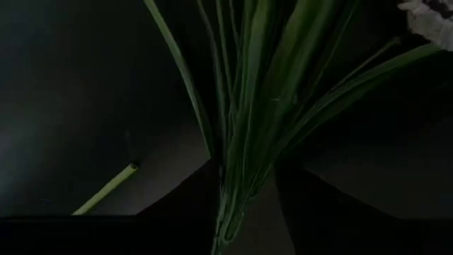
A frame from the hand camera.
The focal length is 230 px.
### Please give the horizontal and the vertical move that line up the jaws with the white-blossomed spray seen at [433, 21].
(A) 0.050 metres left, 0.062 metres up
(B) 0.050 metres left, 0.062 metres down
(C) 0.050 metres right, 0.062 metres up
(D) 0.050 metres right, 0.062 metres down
C

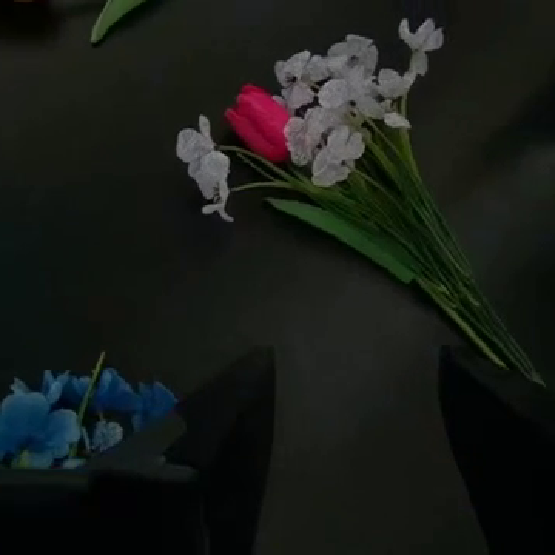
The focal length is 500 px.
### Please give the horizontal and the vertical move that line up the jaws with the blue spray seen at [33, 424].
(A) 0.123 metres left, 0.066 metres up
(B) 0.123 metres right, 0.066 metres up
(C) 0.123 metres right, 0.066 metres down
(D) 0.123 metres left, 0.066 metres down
D

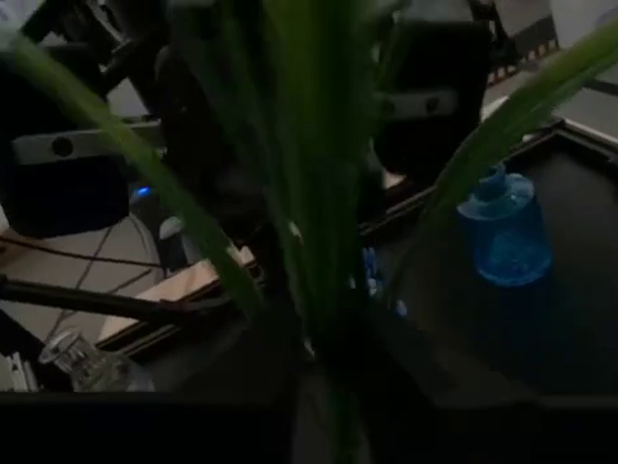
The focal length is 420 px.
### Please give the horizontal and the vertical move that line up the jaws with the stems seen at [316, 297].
0.004 metres left, 0.009 metres up.

